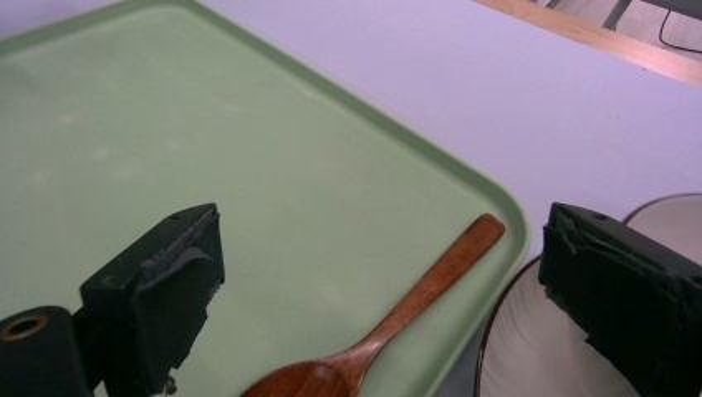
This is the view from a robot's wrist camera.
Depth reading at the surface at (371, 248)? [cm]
19.2 cm

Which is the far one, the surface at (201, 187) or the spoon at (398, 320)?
the surface at (201, 187)

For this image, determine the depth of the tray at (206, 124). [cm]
24.1 cm

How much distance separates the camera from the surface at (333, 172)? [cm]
22.2 cm

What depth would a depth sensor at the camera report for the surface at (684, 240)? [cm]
13.9 cm

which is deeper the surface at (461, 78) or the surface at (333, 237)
the surface at (461, 78)

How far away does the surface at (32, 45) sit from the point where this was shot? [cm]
28.1 cm

